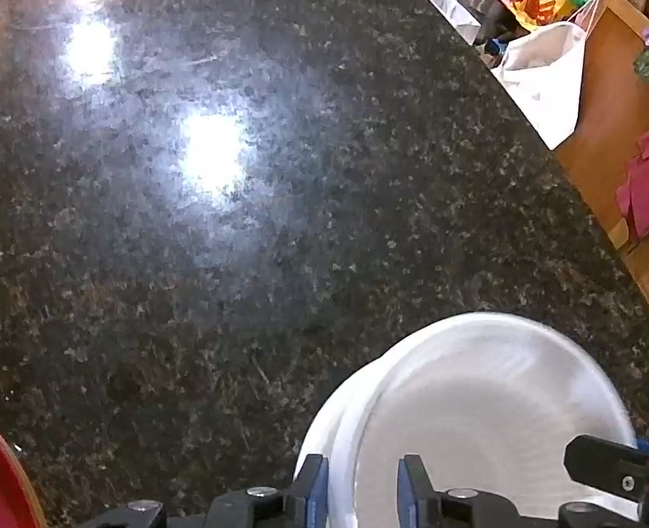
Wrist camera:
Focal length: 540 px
- Estimate the distance between the camera and point (x=505, y=266). Use millimeters.
- ~343 mm
- Need depth of point (x=198, y=317) from the camera. Use millimeters.
- ~282 mm
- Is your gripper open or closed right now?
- My gripper is open, with a gap between its fingers.
- Between point (x=425, y=398) and point (x=212, y=412), what's closest to the camera?
- point (x=425, y=398)
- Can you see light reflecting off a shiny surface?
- Yes, bright light is reflecting off the dark speckled countertop.
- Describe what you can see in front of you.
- I see a dark, speckled countertop with bright light reflecting off it. White bowls or plates sit near my gripper at the bottom, and part of something red shows at the lower left. Beyond the counter's edge at the upper right, there is a brown wooden surface with a white bag and some colourful items.
- How far does the black granite counter near (x=219, y=157) lie from the point of view of this shot (millimeters)?
- ~347 mm
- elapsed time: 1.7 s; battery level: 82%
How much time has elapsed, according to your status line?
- The elapsed time is 1.7 s.
